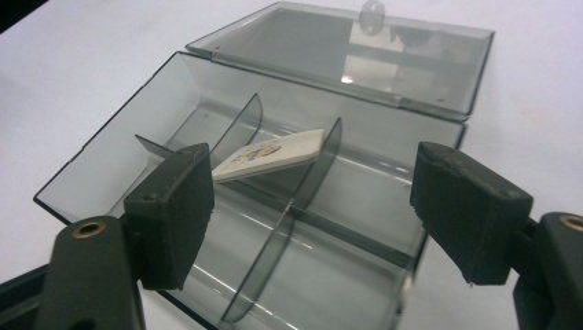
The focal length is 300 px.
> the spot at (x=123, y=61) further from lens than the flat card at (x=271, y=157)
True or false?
True
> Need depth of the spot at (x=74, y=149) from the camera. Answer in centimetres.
Approximately 23.8 centimetres
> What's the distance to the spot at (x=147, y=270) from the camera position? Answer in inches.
Approximately 2.8 inches
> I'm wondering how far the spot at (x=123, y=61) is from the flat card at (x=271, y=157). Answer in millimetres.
Approximately 236 millimetres
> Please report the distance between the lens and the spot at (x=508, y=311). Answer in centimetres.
Approximately 13.0 centimetres
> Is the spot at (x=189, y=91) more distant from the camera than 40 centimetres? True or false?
False
